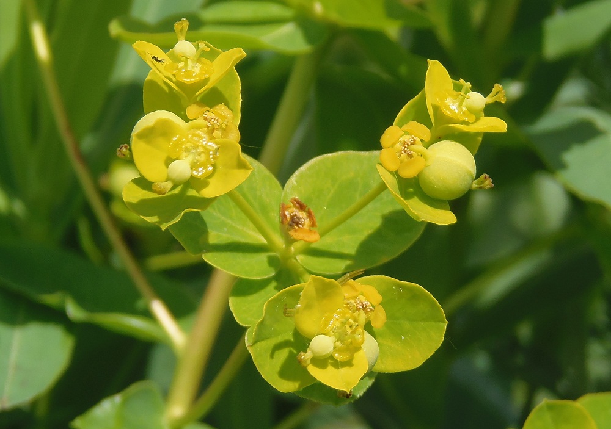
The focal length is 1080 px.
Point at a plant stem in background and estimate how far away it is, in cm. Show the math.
Pixel: (199, 345)
Opposite edges: (172, 421), (225, 272)
Size in pixels = √((225 - 172)² + (421 - 272)²) = 158 px
True size ≈ 1.5 cm
Depth = focal length · true size / size in pixels = 1080 · 1.5 / 158 = 10.3 cm
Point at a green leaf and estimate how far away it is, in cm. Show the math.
Pixel: (231, 31)
Opposite edges: (109, 25), (327, 33)
Size in pixels = √((327 - 109)² + (33 - 25)²) = 218 px
True size ≈ 2.1 cm
Depth = focal length · true size / size in pixels = 1080 · 2.1 / 218 = 10.4 cm
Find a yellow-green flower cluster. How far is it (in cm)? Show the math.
Pixel: (187, 122)
Opposite edges: (184, 20), (189, 209)
Size in pixels = √((189 - 184)² + (209 - 20)²) = 189 px
True size ≈ 1.4 cm
Depth = focal length · true size / size in pixels = 1080 · 1.4 / 189 = 8.0 cm
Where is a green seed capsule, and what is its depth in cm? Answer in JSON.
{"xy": [447, 171], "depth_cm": 7.9}
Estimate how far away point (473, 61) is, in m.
0.119
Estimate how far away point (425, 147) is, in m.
0.083
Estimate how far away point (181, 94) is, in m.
0.081
